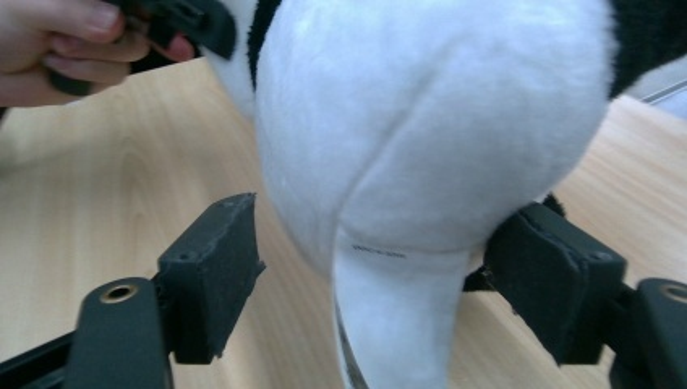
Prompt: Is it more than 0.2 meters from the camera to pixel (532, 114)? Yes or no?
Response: no

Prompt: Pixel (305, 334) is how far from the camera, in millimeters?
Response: 201 millimeters or so.

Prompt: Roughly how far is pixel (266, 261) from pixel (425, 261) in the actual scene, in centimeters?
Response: It's about 15.5 centimeters.

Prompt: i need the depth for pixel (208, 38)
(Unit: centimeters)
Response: Pixel (208, 38) sits about 16.4 centimeters away.

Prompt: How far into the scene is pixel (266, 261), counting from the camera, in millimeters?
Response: Its depth is about 237 millimeters.

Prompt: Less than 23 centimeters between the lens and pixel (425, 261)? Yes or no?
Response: yes

